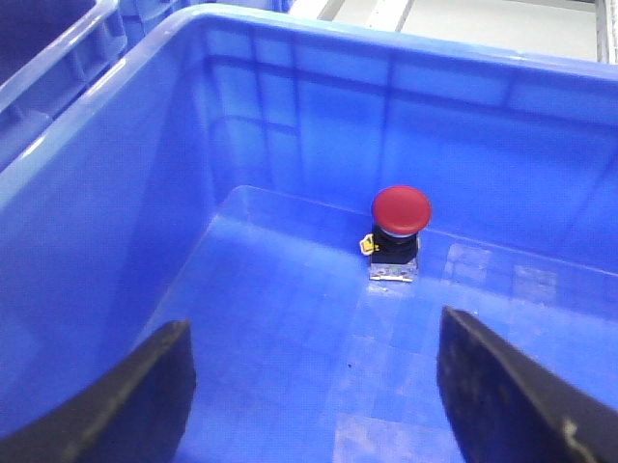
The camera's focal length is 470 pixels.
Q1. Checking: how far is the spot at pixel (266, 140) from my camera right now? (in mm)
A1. 374 mm

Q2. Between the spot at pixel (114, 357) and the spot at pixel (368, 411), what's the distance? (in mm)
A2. 169 mm

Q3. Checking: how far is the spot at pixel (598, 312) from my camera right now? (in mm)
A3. 337 mm

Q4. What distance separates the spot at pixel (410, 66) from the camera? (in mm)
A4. 284 mm

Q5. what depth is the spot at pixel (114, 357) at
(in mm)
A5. 315 mm

